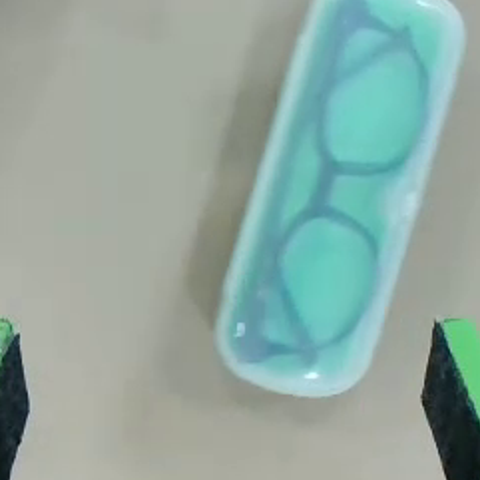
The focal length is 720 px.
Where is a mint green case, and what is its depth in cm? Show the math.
Position in the image: (371, 74)
Opposite edges: (264, 161), (417, 207)
Apparent size = √((417 - 264)² + (207 - 161)²) = 160 px
Physical size ≈ 6.0 cm
Distance from the camera = focal length × physical size / apparent size = 720 × 6.0 / 160 = 27.0 cm
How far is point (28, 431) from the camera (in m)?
0.273
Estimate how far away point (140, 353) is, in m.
0.279
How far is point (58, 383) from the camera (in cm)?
27.4
